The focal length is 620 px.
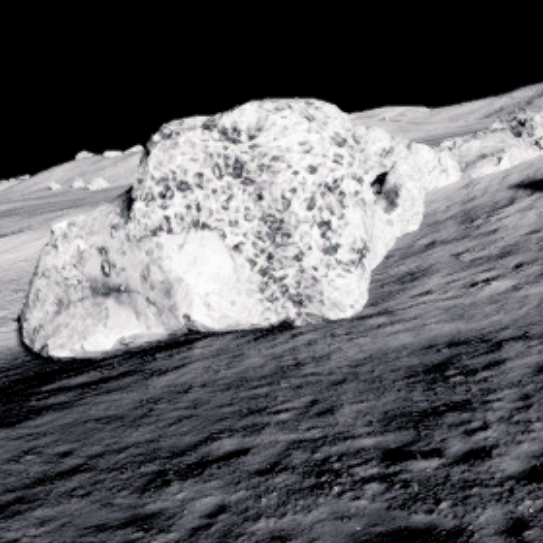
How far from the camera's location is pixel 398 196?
30.7 meters

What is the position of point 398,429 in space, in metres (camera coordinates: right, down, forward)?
(2.20, 2.71, 11.08)

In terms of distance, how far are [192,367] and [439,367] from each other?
24.4 ft

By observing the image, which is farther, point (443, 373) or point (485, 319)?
point (485, 319)

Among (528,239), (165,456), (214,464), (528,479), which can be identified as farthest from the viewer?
(528,239)

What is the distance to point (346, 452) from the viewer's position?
10571 millimetres

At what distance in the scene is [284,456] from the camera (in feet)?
35.7

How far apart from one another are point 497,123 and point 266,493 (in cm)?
3727

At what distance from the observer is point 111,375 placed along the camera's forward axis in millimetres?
19786

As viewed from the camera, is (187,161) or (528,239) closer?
(187,161)

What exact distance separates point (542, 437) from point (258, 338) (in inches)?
441

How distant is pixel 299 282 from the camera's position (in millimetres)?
19203

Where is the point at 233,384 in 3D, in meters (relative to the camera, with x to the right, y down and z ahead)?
(-0.95, 2.75, 15.63)

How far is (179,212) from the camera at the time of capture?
1896cm

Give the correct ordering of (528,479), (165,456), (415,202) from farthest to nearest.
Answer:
(415,202) → (165,456) → (528,479)

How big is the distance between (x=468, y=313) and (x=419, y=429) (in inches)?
293

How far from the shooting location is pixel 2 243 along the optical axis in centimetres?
5800

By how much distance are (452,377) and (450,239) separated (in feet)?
52.4

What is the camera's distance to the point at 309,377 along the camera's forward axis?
1499 centimetres

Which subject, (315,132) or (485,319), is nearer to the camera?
(485,319)

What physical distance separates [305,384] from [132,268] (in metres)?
8.31

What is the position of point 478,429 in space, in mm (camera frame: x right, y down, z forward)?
(3396, 2567, 10491)

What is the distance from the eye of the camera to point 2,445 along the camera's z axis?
48.1 ft
